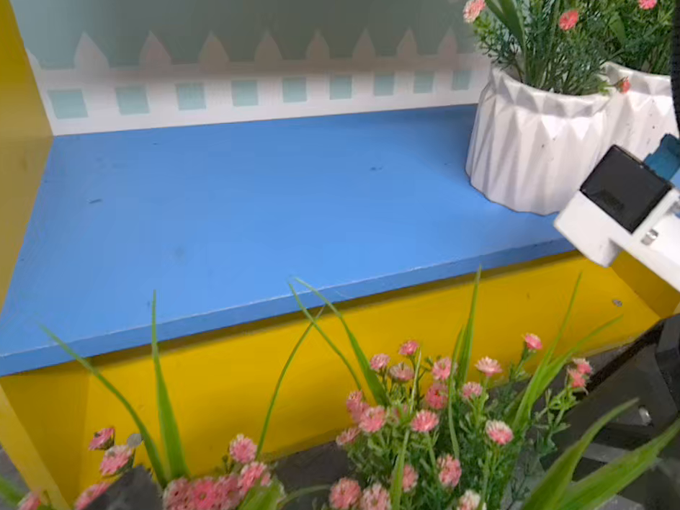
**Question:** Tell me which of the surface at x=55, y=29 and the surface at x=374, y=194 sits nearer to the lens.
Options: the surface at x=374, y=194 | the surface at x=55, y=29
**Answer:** the surface at x=374, y=194

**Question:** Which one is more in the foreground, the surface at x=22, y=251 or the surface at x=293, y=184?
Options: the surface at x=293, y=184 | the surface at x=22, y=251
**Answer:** the surface at x=22, y=251

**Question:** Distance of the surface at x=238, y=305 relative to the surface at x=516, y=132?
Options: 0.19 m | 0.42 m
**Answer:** 0.19 m

